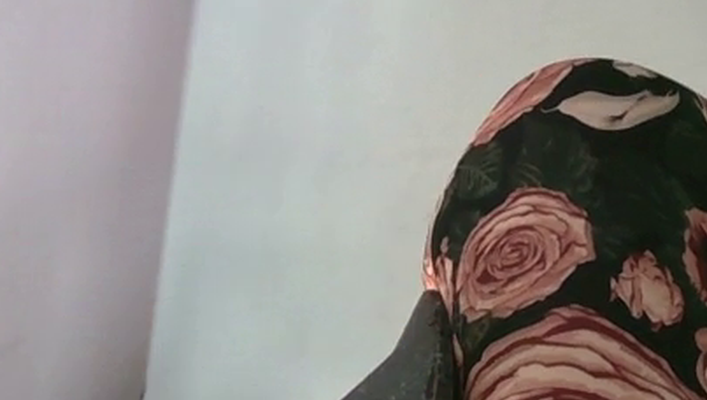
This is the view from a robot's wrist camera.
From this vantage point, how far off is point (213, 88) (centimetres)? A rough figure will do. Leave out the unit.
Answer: 86
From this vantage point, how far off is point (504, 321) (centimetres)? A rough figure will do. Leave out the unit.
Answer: 9
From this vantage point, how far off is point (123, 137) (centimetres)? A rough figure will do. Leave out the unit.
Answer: 92
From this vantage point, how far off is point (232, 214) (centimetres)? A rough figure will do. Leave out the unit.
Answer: 79
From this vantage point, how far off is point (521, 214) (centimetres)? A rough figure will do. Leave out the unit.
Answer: 10
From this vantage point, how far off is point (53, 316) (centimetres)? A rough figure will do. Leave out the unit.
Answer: 87
